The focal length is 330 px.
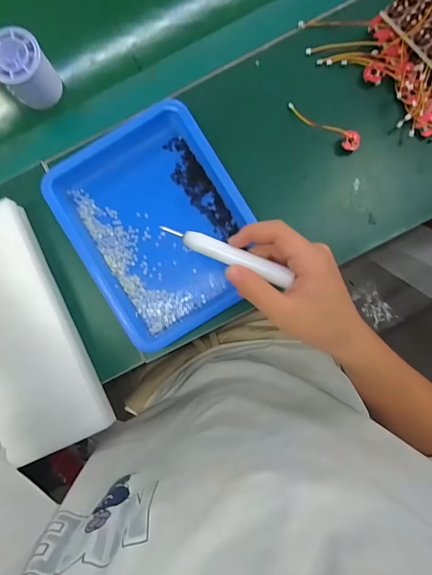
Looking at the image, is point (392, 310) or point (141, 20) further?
point (392, 310)

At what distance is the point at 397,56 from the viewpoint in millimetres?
345

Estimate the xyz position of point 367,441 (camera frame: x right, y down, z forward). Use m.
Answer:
(0.118, 0.120, 0.255)

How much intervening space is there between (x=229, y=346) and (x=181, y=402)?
0.12 m

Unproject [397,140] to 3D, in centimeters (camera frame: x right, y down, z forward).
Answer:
(19.9, -16.1, 36.4)

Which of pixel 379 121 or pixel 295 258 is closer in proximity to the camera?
pixel 295 258

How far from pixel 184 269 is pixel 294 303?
14.9cm

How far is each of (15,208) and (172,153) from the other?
6.79 inches

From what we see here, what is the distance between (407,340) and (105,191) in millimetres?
1017

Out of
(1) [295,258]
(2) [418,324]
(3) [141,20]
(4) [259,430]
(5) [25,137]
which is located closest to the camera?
(1) [295,258]

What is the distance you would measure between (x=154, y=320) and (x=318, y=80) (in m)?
0.32

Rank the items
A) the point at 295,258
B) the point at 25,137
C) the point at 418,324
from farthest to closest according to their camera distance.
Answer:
the point at 418,324 > the point at 25,137 > the point at 295,258

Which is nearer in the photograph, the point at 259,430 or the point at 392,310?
the point at 259,430

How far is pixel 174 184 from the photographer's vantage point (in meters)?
0.36

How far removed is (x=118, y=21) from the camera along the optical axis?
69.9cm

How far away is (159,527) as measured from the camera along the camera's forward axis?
195 mm

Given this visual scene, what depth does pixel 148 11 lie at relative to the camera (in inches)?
27.90

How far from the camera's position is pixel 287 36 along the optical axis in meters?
0.37

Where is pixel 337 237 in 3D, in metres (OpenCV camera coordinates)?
(0.137, -0.056, 0.374)

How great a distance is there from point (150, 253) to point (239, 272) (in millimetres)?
137

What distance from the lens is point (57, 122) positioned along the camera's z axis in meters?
0.39

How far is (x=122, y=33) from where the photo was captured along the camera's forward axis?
715 mm

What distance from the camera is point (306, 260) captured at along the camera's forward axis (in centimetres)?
24.2
